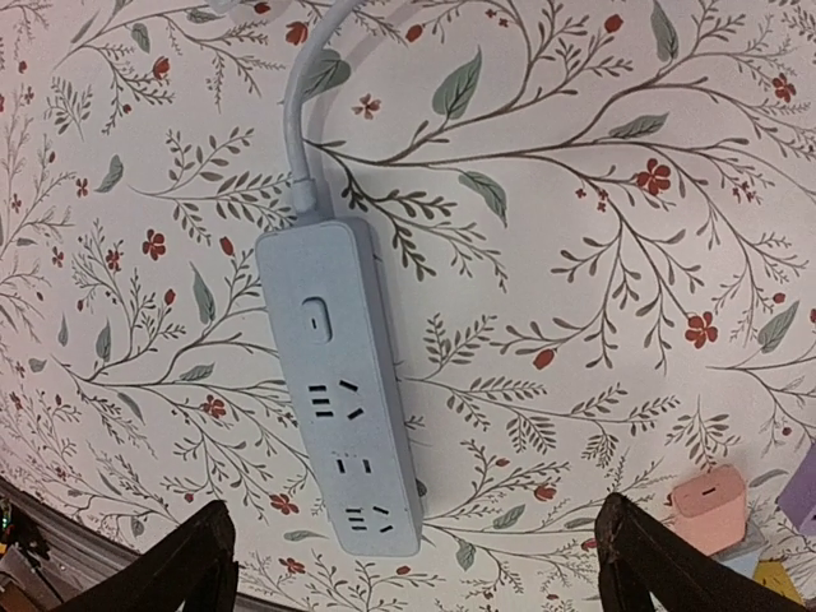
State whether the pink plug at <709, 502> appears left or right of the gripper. right
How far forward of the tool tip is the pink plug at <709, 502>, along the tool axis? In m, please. 0.052 meters
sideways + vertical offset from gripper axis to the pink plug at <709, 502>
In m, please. right by 0.157 meters, then down by 0.082 meters
